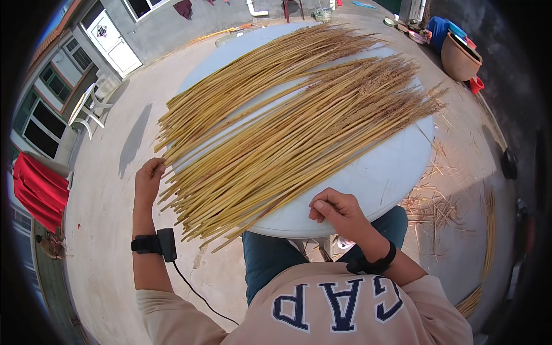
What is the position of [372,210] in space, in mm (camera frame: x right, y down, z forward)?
(191, 80, 312)

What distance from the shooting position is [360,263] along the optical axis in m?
0.296

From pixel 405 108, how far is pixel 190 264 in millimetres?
1359

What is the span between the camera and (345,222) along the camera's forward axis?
0.260 meters

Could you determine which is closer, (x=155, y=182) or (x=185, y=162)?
(x=155, y=182)

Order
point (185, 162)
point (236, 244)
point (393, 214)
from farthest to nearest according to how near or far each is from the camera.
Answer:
1. point (236, 244)
2. point (393, 214)
3. point (185, 162)

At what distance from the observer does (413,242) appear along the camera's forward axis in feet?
2.668

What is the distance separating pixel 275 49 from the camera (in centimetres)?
49.9

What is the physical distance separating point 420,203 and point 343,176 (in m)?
1.009

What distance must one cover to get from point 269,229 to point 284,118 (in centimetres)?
24.3

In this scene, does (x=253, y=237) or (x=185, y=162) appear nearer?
(x=185, y=162)

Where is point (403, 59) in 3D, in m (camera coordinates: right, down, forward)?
(0.469, -0.413, 0.431)

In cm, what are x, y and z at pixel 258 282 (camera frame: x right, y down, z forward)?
(-5.4, 32.1, 43.2)

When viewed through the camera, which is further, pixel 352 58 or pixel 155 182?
pixel 352 58

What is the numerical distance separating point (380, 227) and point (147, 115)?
2288mm

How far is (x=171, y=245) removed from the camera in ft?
0.927

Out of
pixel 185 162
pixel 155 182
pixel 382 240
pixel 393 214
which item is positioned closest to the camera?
pixel 382 240

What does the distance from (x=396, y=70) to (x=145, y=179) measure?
2.408 feet

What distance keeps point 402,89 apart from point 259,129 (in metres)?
0.443

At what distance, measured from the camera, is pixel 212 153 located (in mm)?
401

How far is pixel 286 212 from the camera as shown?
1.091 ft

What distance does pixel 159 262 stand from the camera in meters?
0.263

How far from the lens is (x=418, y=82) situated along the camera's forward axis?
389 mm
